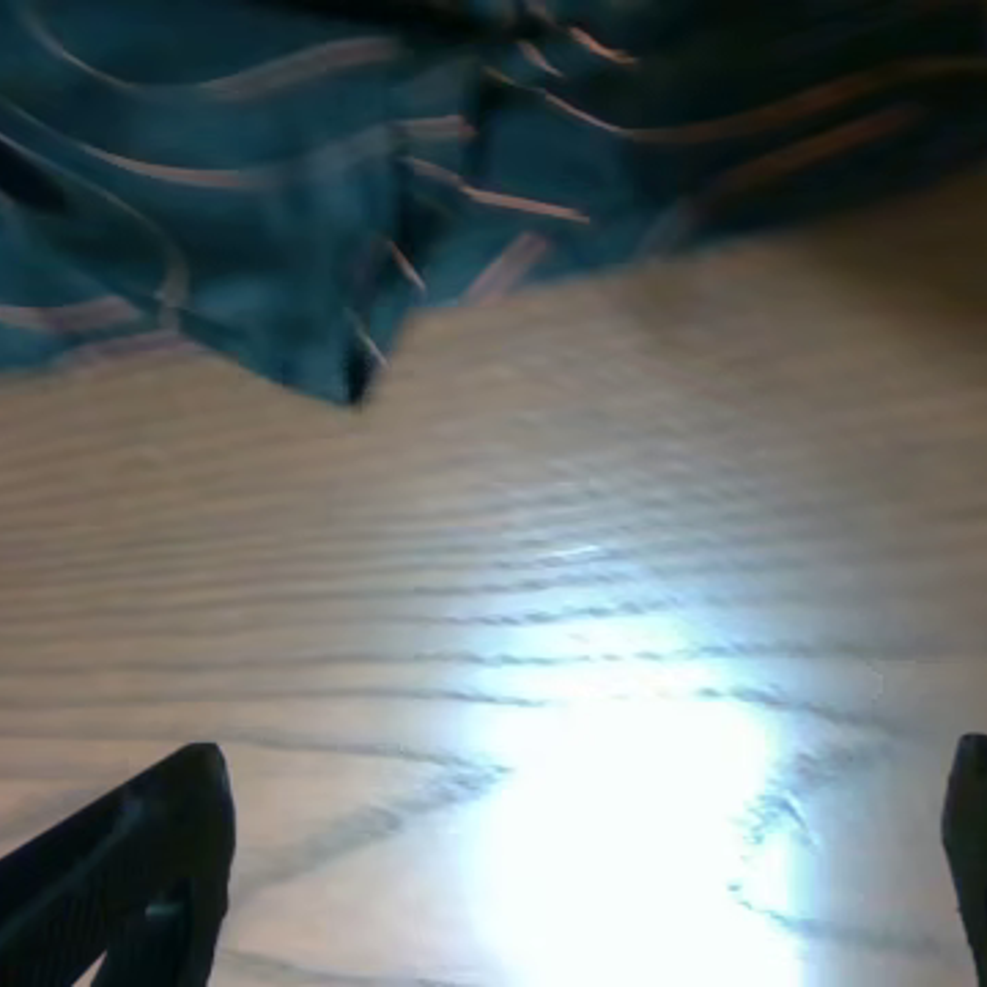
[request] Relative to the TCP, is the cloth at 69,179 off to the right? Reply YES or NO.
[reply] NO.
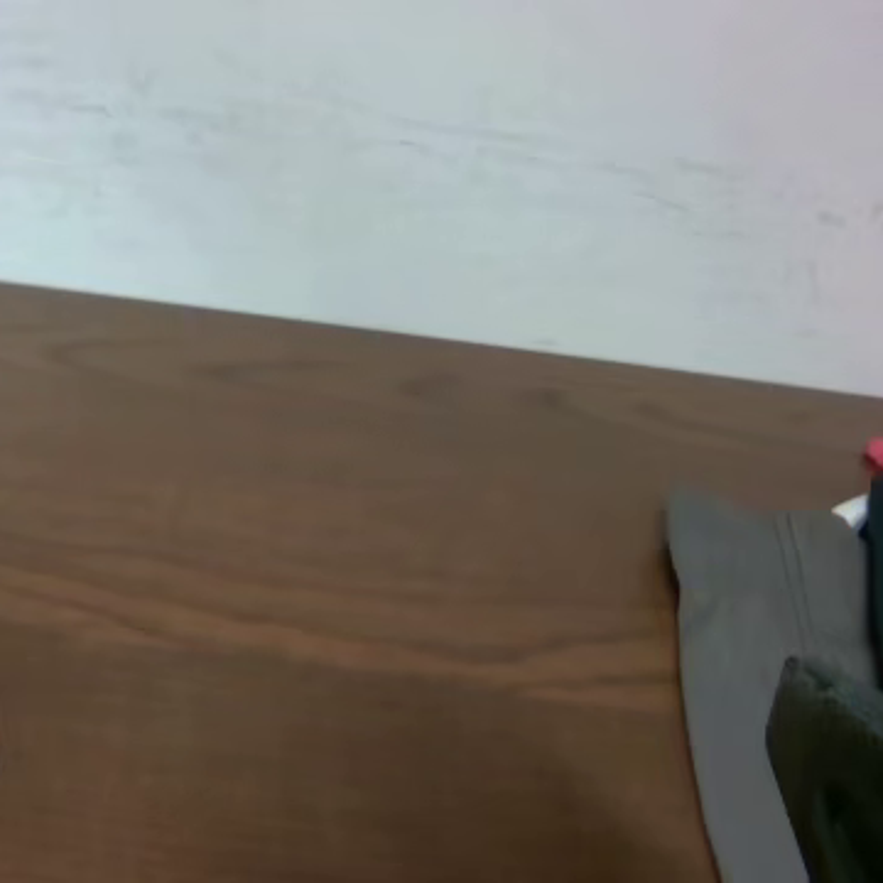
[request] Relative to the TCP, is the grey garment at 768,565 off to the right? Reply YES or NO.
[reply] YES.
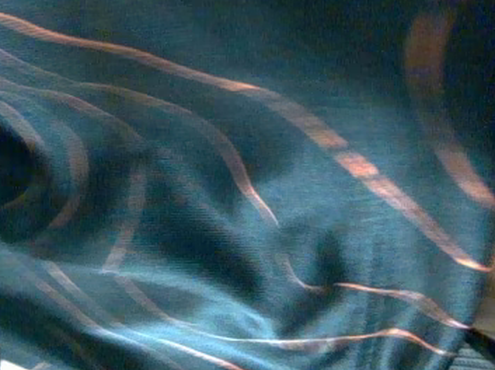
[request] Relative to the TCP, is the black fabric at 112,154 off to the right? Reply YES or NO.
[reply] NO.
